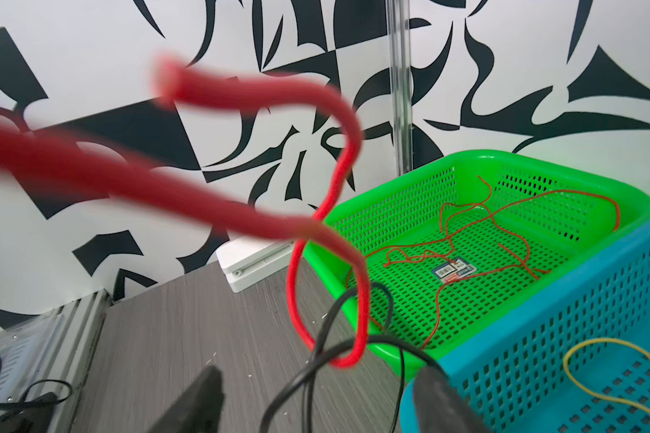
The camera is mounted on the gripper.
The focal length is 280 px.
Centering the tool tip on the blue basket at (526, 354) calls for a sideways translation of 6.4 inches right.
Along the gripper's pointing direction, the blue basket at (526, 354) lies ahead of the fingertips by 3.9 inches.
